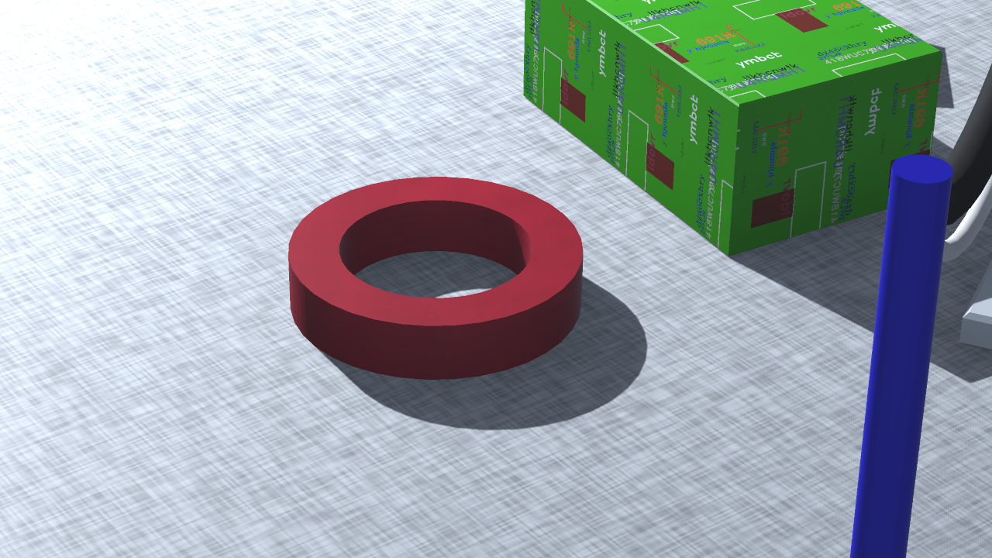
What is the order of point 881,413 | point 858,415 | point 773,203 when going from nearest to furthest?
point 881,413, point 858,415, point 773,203

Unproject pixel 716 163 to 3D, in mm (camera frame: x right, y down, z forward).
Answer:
(90, -47, 986)

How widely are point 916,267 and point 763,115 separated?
331 mm

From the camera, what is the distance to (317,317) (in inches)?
36.47

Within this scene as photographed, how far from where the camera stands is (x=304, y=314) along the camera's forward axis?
93.5 cm

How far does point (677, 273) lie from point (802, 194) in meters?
0.064

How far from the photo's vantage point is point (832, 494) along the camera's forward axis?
85.6 cm

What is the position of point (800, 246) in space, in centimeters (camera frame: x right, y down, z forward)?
(12.6, -1.4, 100.5)

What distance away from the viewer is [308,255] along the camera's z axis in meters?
0.947

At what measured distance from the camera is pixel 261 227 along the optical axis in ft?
3.325

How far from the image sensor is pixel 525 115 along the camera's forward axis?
3.620 ft

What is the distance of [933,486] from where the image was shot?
0.861m

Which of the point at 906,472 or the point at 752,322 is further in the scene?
the point at 752,322

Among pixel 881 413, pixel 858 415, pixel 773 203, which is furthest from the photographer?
pixel 773 203

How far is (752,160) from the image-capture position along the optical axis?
97.8 centimetres

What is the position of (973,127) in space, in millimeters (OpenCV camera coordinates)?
(140, -45, 715)

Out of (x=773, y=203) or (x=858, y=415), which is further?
(x=773, y=203)

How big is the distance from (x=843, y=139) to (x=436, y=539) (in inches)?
10.86

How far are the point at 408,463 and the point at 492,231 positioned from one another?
14.7 cm

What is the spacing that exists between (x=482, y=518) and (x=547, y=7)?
312 mm

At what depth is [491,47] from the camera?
1.163 meters

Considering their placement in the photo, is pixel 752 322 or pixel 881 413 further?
pixel 752 322

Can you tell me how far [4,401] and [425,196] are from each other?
19.4 centimetres
